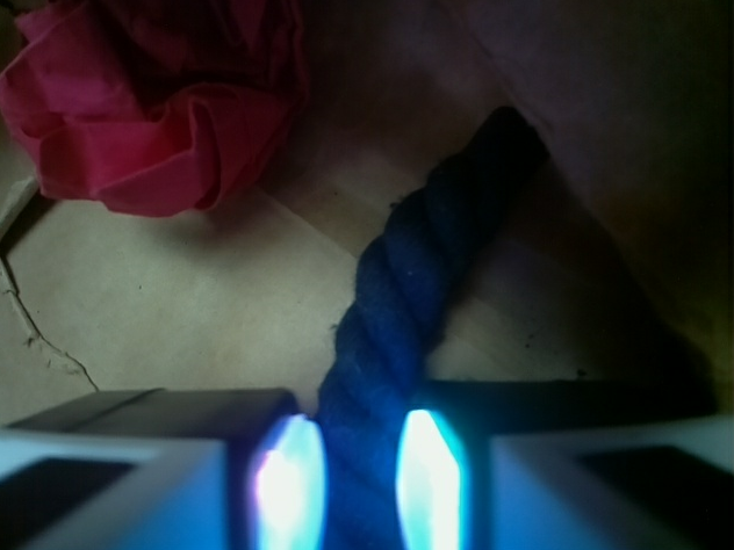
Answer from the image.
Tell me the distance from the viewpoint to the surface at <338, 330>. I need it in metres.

Approximately 0.080 m.

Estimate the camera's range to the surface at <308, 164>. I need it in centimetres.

Approximately 8.8 cm.

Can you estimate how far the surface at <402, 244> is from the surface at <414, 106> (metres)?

Approximately 0.035 m.

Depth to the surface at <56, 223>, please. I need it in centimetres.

Approximately 9.1 cm.

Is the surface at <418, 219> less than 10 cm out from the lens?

Yes.

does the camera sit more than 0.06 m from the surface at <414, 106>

Yes.

